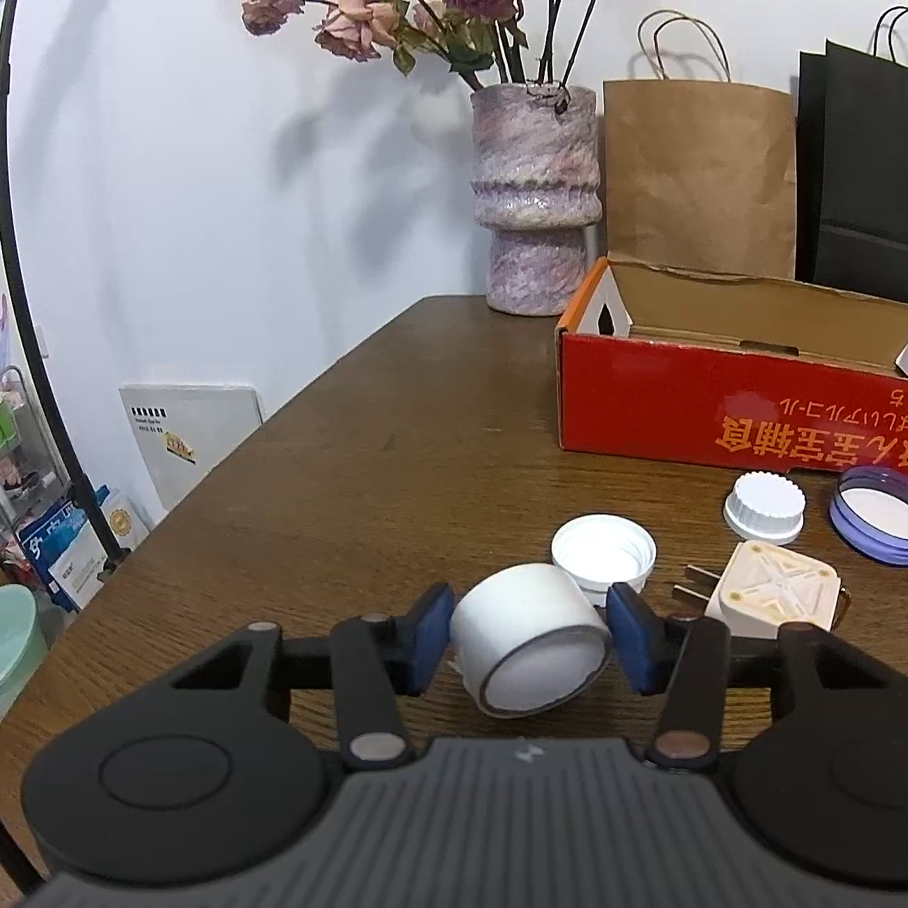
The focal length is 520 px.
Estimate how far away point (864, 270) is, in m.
0.416
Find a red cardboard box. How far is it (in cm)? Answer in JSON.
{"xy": [746, 373], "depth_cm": 24.2}
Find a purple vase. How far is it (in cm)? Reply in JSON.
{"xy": [536, 181], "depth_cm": 42.9}
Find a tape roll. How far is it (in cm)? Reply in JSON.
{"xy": [529, 638], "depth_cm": 12.8}
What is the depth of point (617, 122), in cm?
45.8
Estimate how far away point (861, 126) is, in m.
0.344
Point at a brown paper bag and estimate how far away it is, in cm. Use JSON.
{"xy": [700, 158], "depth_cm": 44.1}
